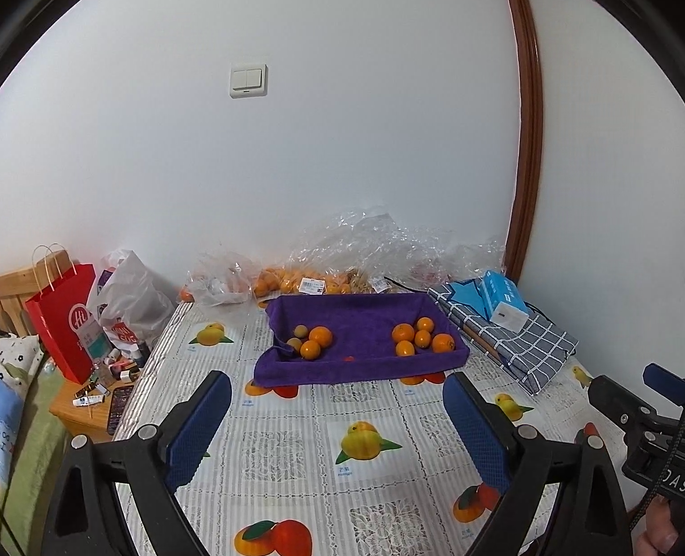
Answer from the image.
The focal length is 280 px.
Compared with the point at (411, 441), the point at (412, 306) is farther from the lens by 27.5cm.
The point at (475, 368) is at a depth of 43.8cm.
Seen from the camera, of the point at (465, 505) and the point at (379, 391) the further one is the point at (379, 391).
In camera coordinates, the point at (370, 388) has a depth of 39.9cm.
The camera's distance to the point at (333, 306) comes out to 57.8cm.
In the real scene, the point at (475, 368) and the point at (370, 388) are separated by 20.1cm, point to point.
